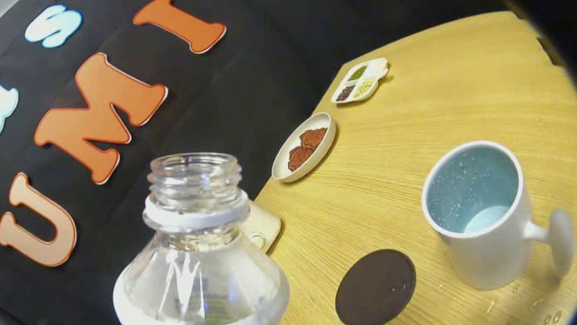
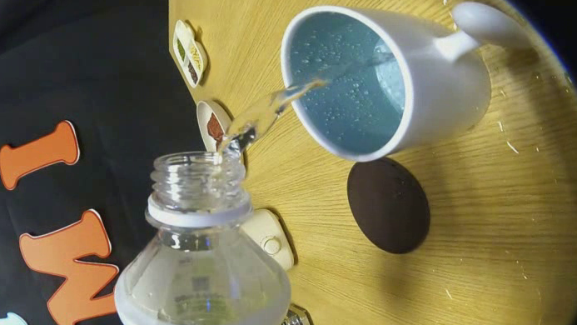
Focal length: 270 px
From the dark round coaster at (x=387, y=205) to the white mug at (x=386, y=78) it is 128 millimetres.
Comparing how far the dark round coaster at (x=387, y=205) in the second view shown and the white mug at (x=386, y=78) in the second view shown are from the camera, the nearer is the white mug.
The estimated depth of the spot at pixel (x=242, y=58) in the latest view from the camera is 373 millimetres.
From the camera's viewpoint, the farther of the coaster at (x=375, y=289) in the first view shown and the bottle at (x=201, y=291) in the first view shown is the coaster.
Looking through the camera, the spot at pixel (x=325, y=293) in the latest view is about 376 millimetres away.
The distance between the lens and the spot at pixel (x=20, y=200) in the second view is 496 millimetres.
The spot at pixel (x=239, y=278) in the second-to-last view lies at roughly 76 millimetres from the camera.
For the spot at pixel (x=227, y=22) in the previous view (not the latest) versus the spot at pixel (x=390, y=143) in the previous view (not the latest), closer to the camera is the spot at pixel (x=390, y=143) in the previous view (not the latest).
